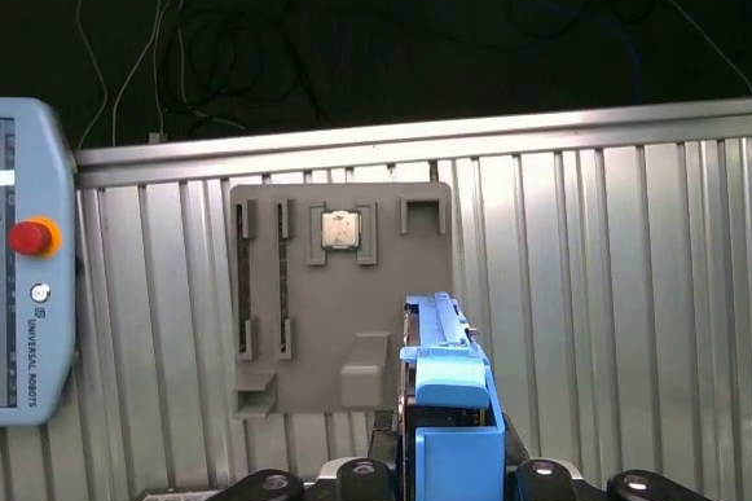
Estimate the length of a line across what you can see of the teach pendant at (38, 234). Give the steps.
Actual size: about 29.3 cm
Edge pixels: (38, 100), (38, 425)
Size in the image = 425 - 100 = 325 px
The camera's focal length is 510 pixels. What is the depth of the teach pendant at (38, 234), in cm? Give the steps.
Distance = focal length * actual size / size in the image = 510 * 29.3 / 325 = 46.0 cm
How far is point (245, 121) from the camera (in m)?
1.322
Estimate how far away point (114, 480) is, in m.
0.498
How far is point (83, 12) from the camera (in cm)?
131.6
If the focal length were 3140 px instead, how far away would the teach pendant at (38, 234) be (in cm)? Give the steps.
Distance = focal length * actual size / size in the image = 3140 * 29.3 / 325 = 283.1 cm
